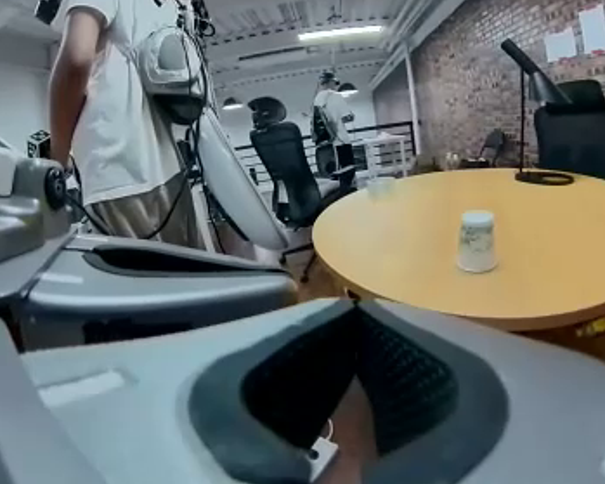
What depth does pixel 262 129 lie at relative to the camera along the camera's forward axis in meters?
1.585

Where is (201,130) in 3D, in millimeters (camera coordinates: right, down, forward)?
(-260, -261, 607)

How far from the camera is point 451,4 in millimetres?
2086

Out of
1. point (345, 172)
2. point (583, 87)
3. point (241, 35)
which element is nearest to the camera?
point (583, 87)

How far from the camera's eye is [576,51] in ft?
2.742

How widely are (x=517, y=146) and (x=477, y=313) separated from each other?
2.579 m

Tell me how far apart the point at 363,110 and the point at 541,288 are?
519.9 cm

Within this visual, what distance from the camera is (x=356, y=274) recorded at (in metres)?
0.490

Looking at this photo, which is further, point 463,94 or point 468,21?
point 463,94

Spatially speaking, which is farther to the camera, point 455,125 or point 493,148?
point 455,125

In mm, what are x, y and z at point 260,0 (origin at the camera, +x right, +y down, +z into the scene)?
(-631, -2684, 2223)

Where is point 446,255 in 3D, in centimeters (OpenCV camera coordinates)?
(27.4, 3.8, 46.7)

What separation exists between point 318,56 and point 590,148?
467.9 centimetres

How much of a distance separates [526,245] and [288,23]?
4.816 m

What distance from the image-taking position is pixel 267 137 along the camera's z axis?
1.594m

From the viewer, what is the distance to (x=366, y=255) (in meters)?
0.546

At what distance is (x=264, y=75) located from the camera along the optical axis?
14.494ft

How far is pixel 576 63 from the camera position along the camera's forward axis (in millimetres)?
886

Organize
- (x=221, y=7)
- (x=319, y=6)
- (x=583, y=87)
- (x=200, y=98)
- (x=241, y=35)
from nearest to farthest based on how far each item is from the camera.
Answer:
1. (x=200, y=98)
2. (x=583, y=87)
3. (x=221, y=7)
4. (x=319, y=6)
5. (x=241, y=35)

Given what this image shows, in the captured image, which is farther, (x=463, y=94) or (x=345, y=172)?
(x=463, y=94)

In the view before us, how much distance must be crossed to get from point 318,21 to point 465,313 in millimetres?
4911

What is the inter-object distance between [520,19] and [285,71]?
4.150 m

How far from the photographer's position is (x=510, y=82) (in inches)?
65.32
